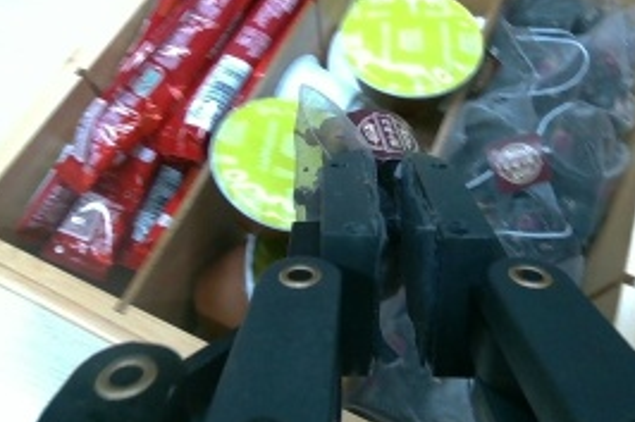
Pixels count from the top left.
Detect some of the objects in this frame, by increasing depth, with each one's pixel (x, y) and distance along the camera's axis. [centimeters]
red snack packet: [51, 199], 19.8 cm
red snack packet: [87, 241], 20.2 cm
red snack packet: [170, 184], 21.5 cm

